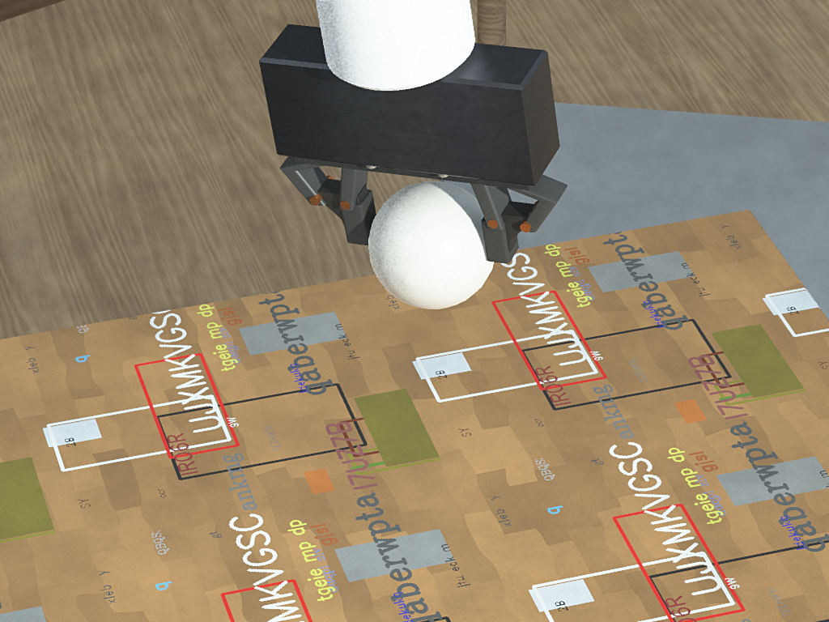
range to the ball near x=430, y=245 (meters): 1.3
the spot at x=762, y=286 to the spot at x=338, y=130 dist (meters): 0.6
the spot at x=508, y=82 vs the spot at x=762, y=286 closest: spot at x=508, y=82
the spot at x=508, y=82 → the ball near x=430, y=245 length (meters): 0.1
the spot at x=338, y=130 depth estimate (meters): 1.3
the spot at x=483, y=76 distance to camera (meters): 1.3
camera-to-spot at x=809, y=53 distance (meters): 4.1
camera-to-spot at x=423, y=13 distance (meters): 1.3
